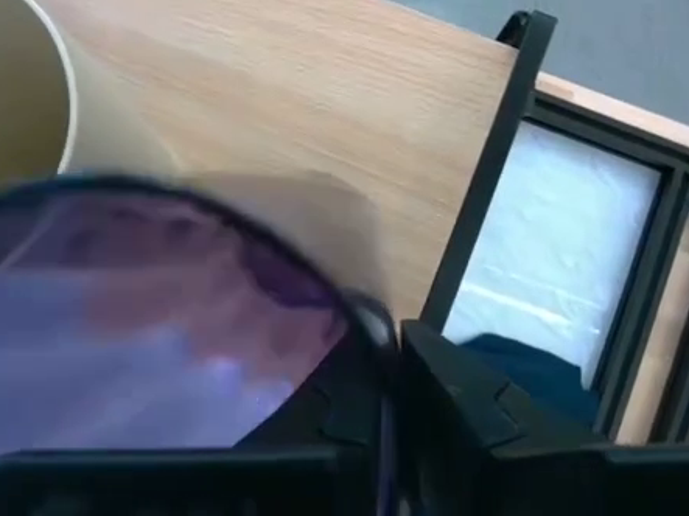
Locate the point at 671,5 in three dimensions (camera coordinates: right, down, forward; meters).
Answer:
(0.872, -0.675, 1.320)

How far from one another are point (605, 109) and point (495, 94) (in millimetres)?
208

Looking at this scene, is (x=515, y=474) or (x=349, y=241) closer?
(x=515, y=474)

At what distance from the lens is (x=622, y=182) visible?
39.5 centimetres

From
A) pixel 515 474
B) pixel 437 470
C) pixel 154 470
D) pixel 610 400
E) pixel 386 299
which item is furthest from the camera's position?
pixel 610 400

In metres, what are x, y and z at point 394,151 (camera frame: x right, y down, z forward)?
(0.024, -0.051, 0.244)

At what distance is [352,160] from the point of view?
24.4 centimetres

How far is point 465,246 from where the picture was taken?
0.210 metres

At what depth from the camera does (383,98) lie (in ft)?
0.806

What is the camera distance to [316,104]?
0.805 ft

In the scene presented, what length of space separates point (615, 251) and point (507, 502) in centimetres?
38.8

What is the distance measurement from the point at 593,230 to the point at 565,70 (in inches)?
42.52

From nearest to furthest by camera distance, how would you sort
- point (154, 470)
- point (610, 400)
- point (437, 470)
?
point (154, 470) < point (437, 470) < point (610, 400)

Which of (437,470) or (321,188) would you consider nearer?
(437,470)

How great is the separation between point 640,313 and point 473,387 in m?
0.361

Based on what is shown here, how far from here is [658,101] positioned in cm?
129.1

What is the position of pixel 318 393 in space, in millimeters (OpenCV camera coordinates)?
(-4, 19, 71)

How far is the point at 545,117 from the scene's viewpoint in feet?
1.271

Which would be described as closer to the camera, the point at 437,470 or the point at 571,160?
the point at 437,470

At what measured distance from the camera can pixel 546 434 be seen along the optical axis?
2.44 inches

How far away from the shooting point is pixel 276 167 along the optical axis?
24.4 cm

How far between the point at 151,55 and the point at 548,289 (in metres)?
0.316
